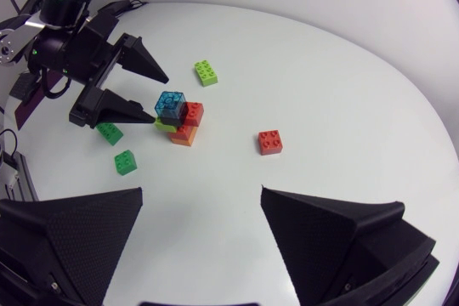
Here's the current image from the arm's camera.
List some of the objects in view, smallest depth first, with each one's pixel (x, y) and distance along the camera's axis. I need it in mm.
- blue transparent toy brick: [170, 104], 242 mm
- orange toy brick: [195, 110], 274 mm
- orange toy brick: [269, 142], 276 mm
- lime green toy brick: [160, 126], 286 mm
- red toy brick: [184, 132], 290 mm
- green toy brick: [125, 163], 299 mm
- green toy brick: [112, 134], 338 mm
- lime green toy brick: [207, 76], 372 mm

